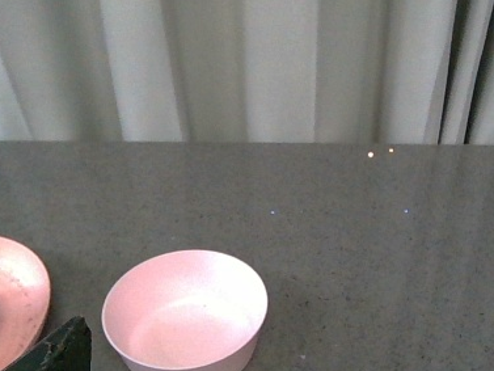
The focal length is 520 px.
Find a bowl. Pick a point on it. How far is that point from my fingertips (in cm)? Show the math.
Where the fingertips would meet: pixel (304, 332), depth ≈ 10.0 cm
Bowl: pixel (182, 316), depth ≈ 43.3 cm
Ahead = object depth − fingertip depth = 43.3 − 10.0 = 33.3 cm
Right of the fingertips ≈ -7.5 cm
Down from the fingertips ≈ 6.2 cm
Total distance = √(ahead² + right² + down²) = √(33.3² + (-7.5)² + 6.2²) = 34.7 cm
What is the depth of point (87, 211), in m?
0.581
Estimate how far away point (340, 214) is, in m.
0.572
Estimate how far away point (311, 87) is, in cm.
65.5
